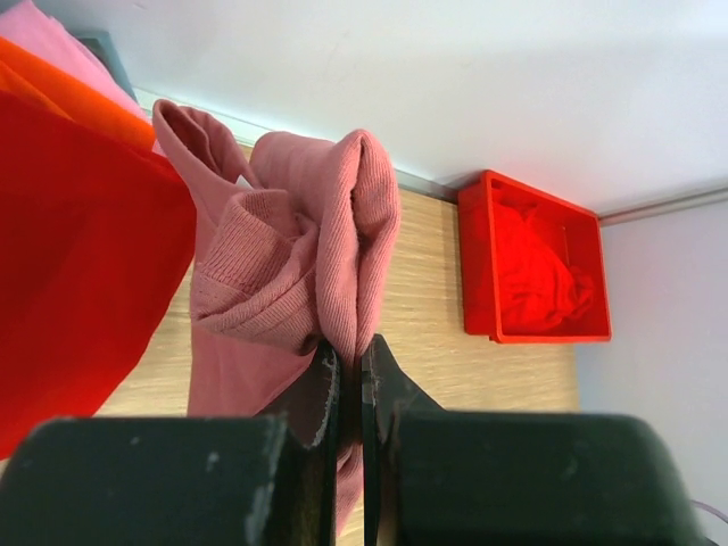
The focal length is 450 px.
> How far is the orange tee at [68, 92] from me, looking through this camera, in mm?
315 millimeters.
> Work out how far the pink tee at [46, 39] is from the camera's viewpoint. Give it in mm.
326 millimeters.
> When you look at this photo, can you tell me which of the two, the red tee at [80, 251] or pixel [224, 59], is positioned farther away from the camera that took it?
Pixel [224, 59].
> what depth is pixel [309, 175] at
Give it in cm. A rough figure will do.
14 centimeters.
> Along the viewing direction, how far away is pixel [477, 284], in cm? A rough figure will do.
75 centimeters.
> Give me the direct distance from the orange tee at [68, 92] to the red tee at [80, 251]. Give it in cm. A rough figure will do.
11 centimeters.
